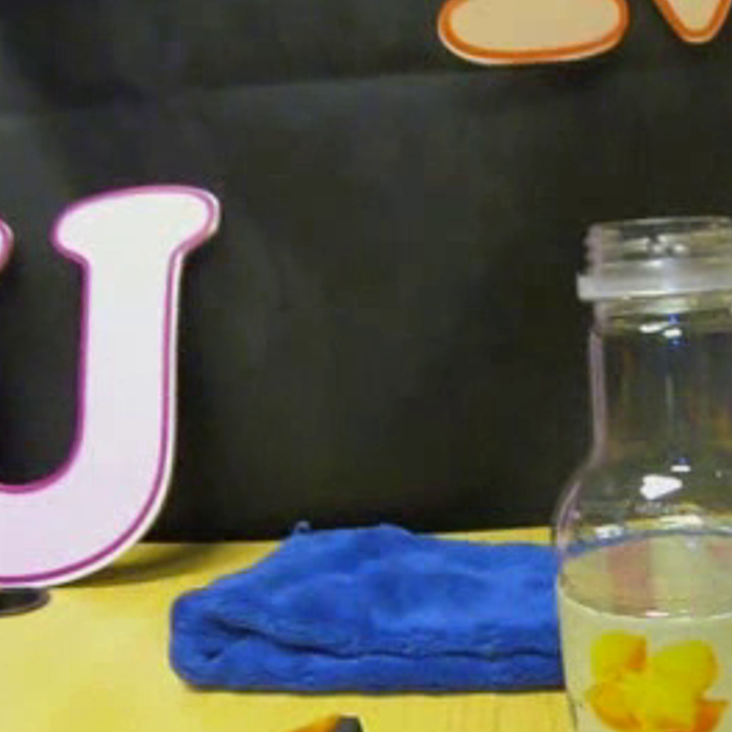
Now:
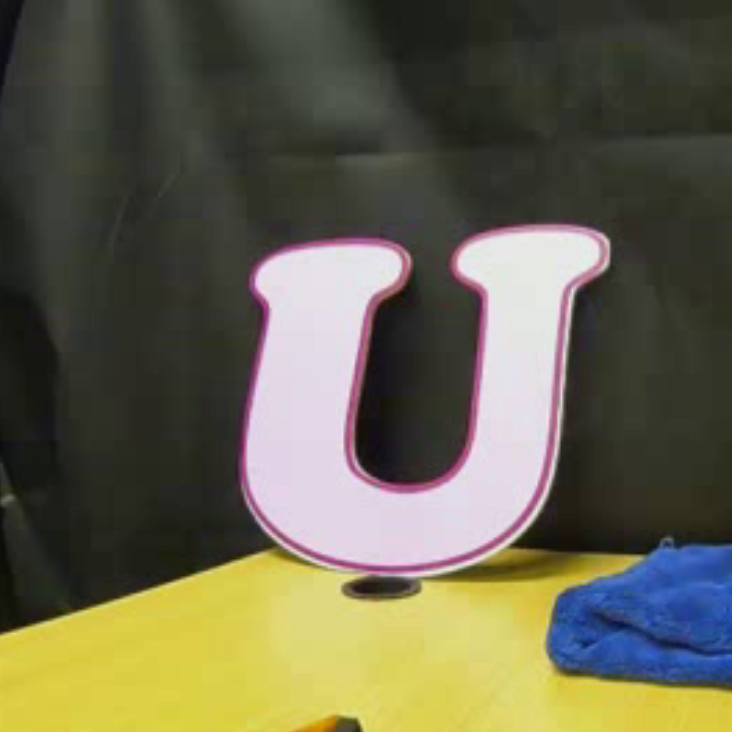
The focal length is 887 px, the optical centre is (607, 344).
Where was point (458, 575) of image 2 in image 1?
[86, 581]
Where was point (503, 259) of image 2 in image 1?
[105, 227]
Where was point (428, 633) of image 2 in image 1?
[60, 650]
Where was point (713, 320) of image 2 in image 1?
[328, 282]
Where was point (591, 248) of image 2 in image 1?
[199, 209]
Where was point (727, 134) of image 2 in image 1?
[343, 79]
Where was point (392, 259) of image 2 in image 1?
out of view
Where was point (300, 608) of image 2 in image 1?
out of view
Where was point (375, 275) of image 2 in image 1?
out of view
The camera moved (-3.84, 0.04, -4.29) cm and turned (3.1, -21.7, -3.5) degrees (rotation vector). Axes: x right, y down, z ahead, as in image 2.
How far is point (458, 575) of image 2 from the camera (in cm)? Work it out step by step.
Same point in image 1: (86, 581)
Lens distortion: too large to triangulate
Depth by eye ~ 64.0 cm
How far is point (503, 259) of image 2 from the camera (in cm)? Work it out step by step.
Same point in image 1: (105, 227)
Lens distortion: too large to triangulate
Depth by eye ~ 72.4 cm
